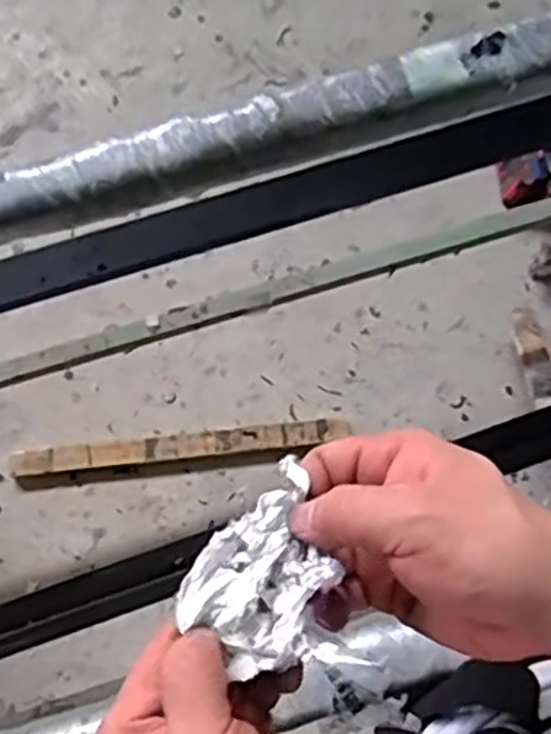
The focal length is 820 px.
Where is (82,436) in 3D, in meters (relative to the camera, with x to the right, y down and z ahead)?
(-0.347, 0.126, 1.428)

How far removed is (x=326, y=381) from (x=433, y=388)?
191 mm

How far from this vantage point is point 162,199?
741 millimetres

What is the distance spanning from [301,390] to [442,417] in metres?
0.253

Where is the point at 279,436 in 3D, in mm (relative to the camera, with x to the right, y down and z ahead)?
(6, 123, 1417)

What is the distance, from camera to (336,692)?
2.013ft

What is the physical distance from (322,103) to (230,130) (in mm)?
84

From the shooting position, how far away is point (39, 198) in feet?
2.312

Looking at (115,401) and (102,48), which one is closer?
(115,401)

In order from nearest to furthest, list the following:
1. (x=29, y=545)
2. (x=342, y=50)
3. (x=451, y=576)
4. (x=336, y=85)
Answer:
(x=451, y=576)
(x=336, y=85)
(x=29, y=545)
(x=342, y=50)

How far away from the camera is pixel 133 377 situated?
56.56 inches

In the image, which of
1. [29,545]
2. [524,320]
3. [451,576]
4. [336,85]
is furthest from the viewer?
[524,320]

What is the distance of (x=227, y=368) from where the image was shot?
4.847 ft

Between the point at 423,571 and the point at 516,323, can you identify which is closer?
the point at 423,571

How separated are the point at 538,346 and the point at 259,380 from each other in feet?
1.567

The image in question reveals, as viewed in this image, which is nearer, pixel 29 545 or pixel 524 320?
pixel 29 545

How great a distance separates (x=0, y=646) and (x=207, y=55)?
1330 mm

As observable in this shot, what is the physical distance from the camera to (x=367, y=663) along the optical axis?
2.002 feet

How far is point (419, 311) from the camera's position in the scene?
154.0cm

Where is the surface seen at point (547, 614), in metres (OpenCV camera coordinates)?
(0.106, 0.098, 0.327)

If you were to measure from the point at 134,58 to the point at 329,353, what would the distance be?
69.3cm

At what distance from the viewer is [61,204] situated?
0.712 m

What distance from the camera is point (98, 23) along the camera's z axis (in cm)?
165.0
